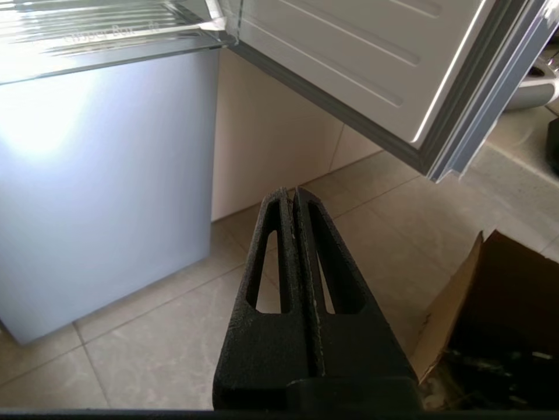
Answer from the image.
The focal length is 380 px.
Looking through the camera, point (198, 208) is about 1089 mm away.
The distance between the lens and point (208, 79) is 836 mm.
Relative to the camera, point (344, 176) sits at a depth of 1721 mm.
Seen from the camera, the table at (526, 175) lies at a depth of 497 mm.
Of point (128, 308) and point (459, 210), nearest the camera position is point (128, 308).
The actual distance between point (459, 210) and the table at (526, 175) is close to 1285 mm.
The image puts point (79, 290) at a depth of 986 mm.
